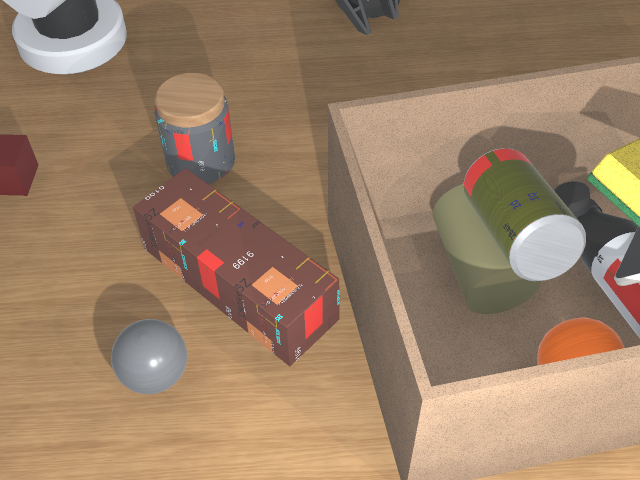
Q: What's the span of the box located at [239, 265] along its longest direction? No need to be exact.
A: About 22 cm.
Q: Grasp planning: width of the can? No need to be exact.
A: About 6 cm, judging by the image.
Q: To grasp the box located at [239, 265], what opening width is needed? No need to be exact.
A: About 9 cm, judging by the image.
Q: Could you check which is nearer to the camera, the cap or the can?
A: The can is nearer the lens.
